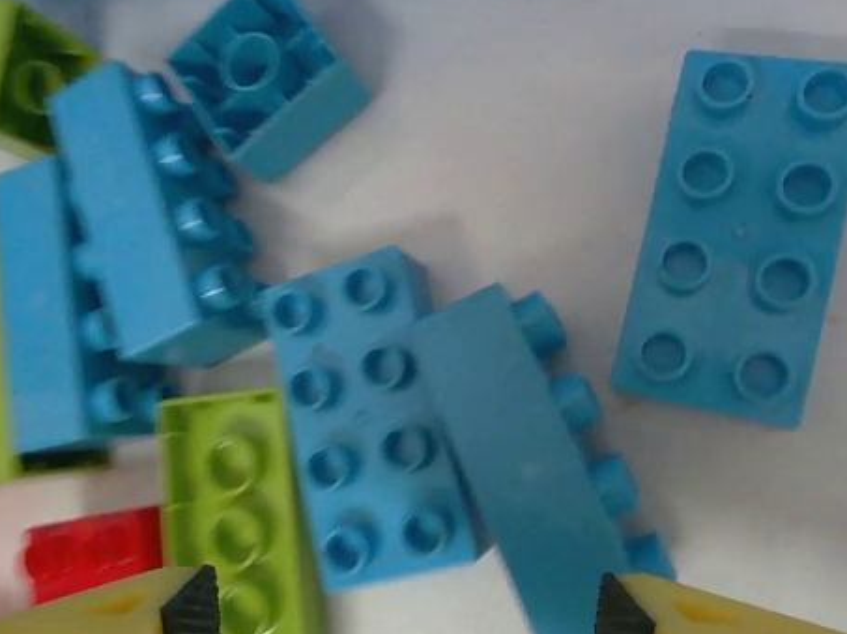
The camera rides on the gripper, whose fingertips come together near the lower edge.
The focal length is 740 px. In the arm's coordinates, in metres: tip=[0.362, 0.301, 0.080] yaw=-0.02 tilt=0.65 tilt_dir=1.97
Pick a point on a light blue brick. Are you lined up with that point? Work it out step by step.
Light blue brick: at (524, 464)
Going straight down, the gripper lands at: (479, 551)
Error right in the image ≈ 0.010 m
Error up in the image ≈ 0.016 m
Image right, in the arm's axes = (cos(yaw), sin(yaw)) = (cos(-0.02), sin(-0.02)) = (1.000, -0.020)
Image up, in the arm's axes = (-sin(yaw), cos(yaw)) = (0.020, 1.000)
Move = error right × image right + error up × image up = 0.010 × (1.000, -0.020) + 0.016 × (0.020, 1.000) = (0.010, 0.016) m
Target = tip + move = (0.362, 0.301) + (0.010, 0.016) = (0.372, 0.317) m
Length of the move = √(0.010² + 0.016²) = 0.019 m
Lined up (within 0.02 m)? 0.019 < 0.02, so yes
